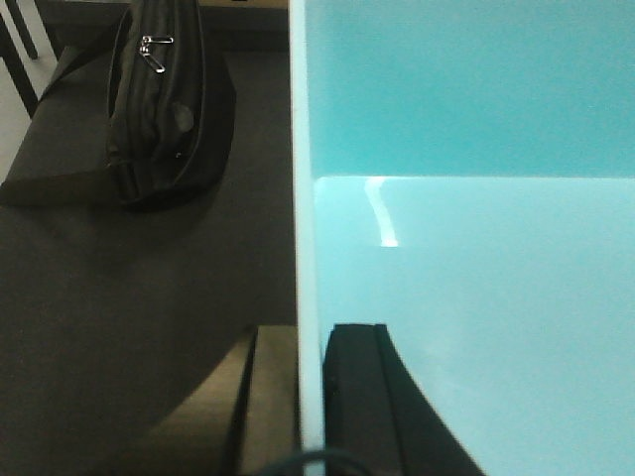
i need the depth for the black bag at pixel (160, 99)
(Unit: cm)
60 centimeters
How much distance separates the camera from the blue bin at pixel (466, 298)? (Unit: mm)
217 millimeters
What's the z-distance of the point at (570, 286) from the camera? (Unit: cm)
21 centimeters
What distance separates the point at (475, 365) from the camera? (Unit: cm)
21 centimeters
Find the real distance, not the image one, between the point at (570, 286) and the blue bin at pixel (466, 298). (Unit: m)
0.04 meters
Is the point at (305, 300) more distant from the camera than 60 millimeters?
yes
